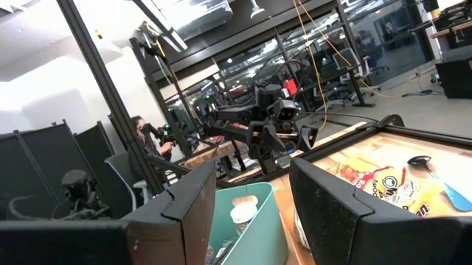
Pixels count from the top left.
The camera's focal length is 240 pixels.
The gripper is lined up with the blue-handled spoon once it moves three hundred twenty-seven millimetres right and one hundred seventy millimetres down.
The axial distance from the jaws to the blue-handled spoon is two hundred one millimetres.
